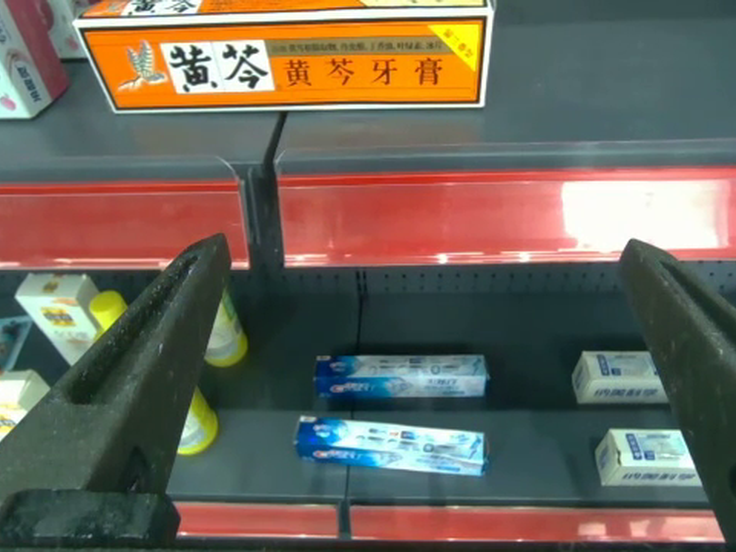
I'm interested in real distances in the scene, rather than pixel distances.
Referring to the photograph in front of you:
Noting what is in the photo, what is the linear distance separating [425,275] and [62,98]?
48.7 centimetres

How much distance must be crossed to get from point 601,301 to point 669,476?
0.826 feet

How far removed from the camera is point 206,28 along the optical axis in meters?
0.227

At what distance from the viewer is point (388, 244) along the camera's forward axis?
8.89 inches

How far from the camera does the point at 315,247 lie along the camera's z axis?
0.227 meters

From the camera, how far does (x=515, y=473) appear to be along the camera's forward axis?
20.96 inches

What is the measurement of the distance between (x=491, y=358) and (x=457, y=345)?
0.148 feet

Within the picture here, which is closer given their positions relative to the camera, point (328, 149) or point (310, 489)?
point (328, 149)

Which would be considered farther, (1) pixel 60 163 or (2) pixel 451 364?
(2) pixel 451 364

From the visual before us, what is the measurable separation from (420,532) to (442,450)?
0.091 meters

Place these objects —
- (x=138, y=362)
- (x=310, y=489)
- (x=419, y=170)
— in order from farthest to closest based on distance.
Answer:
(x=310, y=489) > (x=419, y=170) > (x=138, y=362)

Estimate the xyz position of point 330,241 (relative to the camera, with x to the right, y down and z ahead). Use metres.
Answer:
(-0.017, -0.016, 0.226)

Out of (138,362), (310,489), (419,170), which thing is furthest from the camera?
(310,489)

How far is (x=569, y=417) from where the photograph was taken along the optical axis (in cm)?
57.1

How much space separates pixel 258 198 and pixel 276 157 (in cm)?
2.0

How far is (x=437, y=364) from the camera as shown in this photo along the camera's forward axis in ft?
1.952

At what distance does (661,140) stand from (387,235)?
0.421 ft

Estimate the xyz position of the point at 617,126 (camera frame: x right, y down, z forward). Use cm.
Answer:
(11.5, -6.9, 22.6)

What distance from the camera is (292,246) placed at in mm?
227

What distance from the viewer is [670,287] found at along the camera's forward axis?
100 mm

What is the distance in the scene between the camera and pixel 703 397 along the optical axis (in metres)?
0.088

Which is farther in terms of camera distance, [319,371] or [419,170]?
[319,371]

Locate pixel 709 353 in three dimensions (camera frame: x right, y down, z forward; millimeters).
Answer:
(61, 14, 86)
